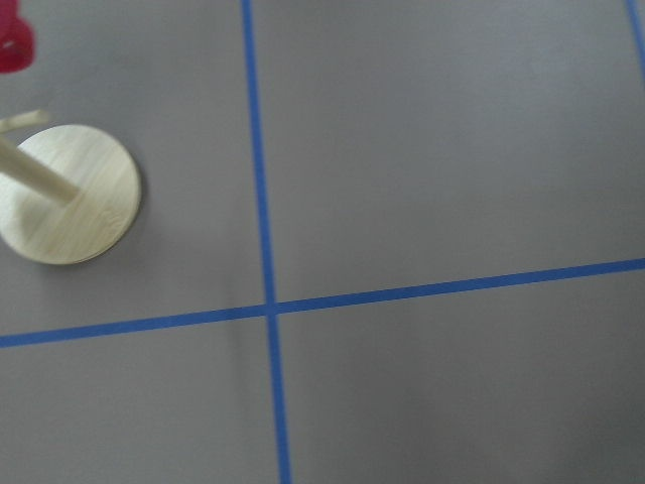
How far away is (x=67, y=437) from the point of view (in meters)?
0.40

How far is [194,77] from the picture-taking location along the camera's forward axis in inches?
17.92

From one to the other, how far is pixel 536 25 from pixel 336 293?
13.56 inches

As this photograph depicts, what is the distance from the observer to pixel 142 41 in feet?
1.51

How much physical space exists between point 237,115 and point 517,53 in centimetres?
28.8

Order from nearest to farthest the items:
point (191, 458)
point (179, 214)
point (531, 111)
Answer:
point (191, 458), point (179, 214), point (531, 111)

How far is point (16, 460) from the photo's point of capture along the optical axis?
391 mm

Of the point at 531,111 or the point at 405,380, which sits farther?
the point at 531,111

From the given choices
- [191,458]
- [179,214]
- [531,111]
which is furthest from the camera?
[531,111]

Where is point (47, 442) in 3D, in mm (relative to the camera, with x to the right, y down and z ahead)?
(-233, 167, 395)

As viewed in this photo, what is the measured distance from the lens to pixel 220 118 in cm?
44.9

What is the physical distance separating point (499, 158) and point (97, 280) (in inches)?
15.42

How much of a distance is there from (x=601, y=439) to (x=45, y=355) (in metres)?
0.49

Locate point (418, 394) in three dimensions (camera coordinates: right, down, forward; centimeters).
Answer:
(8.5, 13.3, 41.4)

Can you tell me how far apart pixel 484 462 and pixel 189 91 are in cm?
43.4

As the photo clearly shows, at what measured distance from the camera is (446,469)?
40.5cm

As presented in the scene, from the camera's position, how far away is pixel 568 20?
1.583 ft

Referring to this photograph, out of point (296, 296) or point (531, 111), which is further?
point (531, 111)

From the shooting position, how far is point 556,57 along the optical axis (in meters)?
0.47

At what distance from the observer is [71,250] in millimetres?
410

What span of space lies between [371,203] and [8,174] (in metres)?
0.29

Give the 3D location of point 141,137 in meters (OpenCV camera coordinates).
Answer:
(-0.171, -0.101, 0.443)
